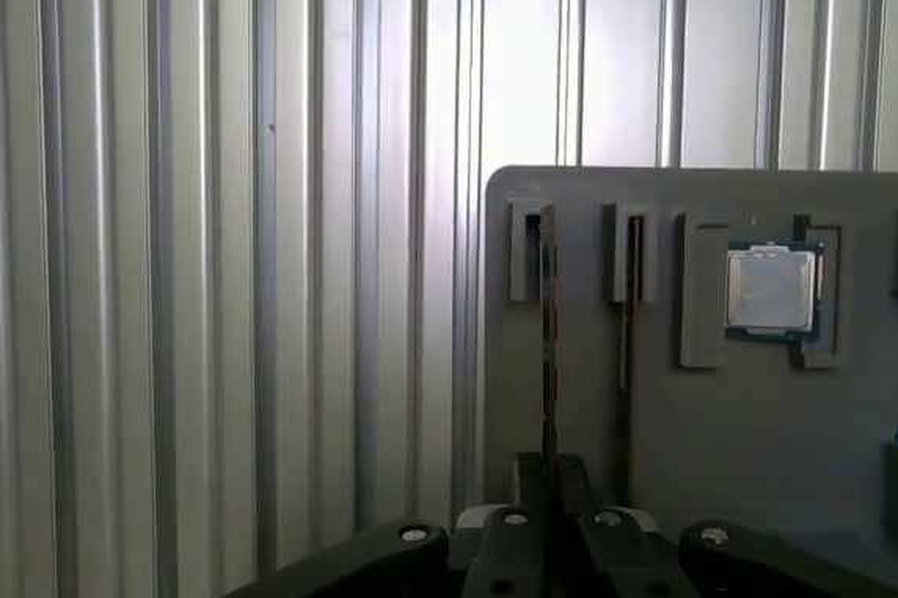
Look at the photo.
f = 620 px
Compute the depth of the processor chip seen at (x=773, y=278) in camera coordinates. 9.0 inches
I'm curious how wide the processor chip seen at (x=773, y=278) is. 1.3 inches
